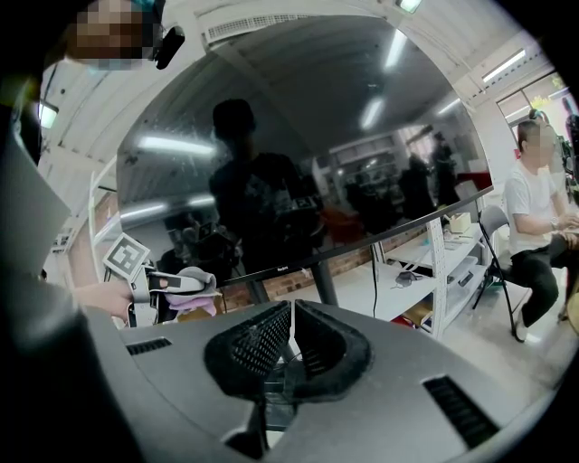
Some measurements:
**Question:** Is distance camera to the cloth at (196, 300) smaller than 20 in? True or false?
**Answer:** True.

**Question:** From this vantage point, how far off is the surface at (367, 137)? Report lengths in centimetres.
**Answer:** 18.5 cm.

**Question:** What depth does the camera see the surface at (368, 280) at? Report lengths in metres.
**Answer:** 0.806 m.

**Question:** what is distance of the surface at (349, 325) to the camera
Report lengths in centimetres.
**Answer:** 6.5 cm.

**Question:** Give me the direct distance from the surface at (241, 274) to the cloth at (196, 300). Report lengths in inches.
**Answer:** 4.1 in.

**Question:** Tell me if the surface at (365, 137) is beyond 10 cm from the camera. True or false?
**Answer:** True.

